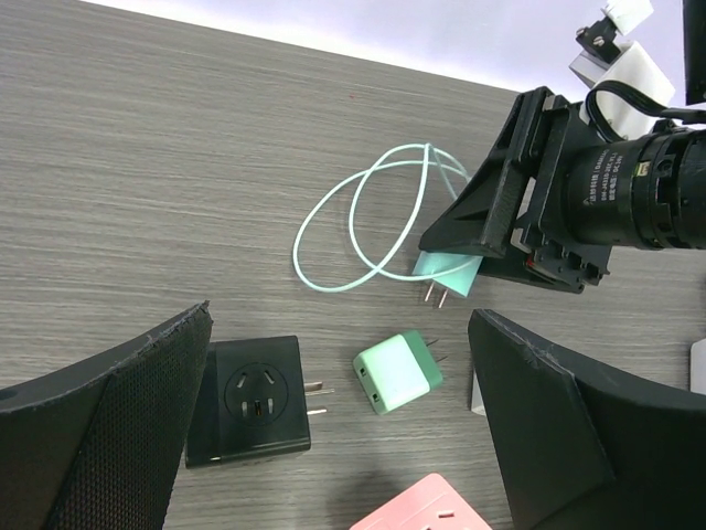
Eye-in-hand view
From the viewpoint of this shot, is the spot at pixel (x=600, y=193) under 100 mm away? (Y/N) N
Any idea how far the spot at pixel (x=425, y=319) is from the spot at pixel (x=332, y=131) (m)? 0.187 m
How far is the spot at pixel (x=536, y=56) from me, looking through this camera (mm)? 463 mm
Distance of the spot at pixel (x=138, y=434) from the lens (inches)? 3.8 in
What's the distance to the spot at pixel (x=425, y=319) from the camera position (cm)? 32.6 cm
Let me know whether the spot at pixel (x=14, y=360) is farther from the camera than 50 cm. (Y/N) N
